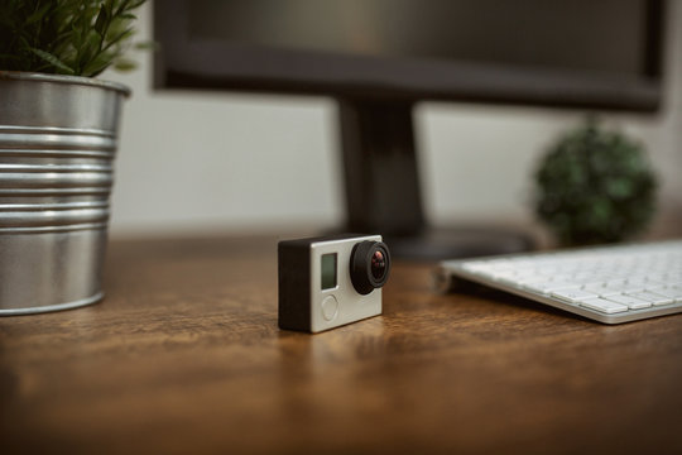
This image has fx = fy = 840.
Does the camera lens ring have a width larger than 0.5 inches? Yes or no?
Yes.
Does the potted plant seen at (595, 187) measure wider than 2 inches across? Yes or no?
Yes.
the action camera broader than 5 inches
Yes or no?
No.
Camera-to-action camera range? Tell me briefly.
Looks like 16.1 inches.
